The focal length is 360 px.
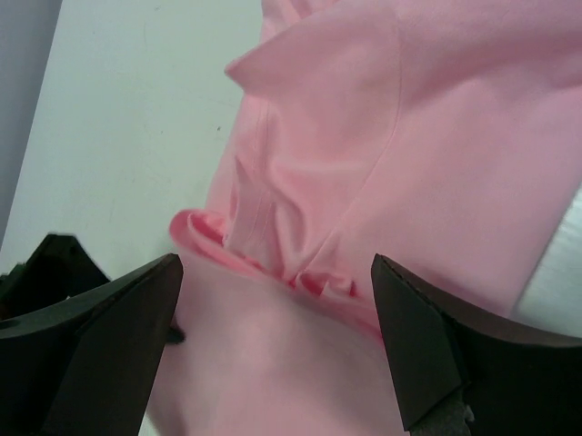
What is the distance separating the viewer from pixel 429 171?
17.9cm

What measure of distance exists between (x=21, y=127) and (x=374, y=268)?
0.746 meters

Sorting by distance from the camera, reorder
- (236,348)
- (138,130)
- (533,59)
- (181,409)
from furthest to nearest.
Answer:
1. (138,130)
2. (181,409)
3. (236,348)
4. (533,59)

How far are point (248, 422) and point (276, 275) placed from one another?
0.357ft

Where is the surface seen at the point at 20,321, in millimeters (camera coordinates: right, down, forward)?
(-60, 22, 78)

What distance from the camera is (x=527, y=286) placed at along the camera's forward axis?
15.6 centimetres

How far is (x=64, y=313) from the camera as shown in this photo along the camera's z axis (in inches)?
3.28

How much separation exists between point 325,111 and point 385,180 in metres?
0.055

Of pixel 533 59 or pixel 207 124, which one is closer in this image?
pixel 533 59

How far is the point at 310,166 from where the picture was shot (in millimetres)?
213

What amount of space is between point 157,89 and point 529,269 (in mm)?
359

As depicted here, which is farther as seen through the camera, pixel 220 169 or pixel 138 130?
pixel 138 130

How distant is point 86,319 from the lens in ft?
0.266

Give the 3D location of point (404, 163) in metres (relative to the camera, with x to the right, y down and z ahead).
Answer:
(0.059, -0.032, 0.187)

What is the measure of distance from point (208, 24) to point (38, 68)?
1.596 ft

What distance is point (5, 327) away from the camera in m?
0.073

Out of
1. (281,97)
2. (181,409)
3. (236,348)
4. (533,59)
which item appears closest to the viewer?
(533,59)

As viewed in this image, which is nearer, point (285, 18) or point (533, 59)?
point (533, 59)

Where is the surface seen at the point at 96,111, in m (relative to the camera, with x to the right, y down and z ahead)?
(-0.252, -0.145, 0.457)

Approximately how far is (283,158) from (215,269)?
111 mm

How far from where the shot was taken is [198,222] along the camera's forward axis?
27.5 cm

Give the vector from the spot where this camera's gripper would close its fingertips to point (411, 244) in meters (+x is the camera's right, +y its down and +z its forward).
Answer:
(0.068, -0.006, 0.034)

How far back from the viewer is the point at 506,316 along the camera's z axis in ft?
0.525

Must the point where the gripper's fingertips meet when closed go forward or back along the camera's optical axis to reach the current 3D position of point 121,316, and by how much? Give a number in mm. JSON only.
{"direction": "back", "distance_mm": 52}

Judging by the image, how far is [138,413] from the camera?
0.110 m

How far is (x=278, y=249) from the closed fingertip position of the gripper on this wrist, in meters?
0.076

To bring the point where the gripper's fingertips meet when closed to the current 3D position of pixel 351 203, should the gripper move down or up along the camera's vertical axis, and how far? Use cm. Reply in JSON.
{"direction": "up", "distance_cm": 2.8}
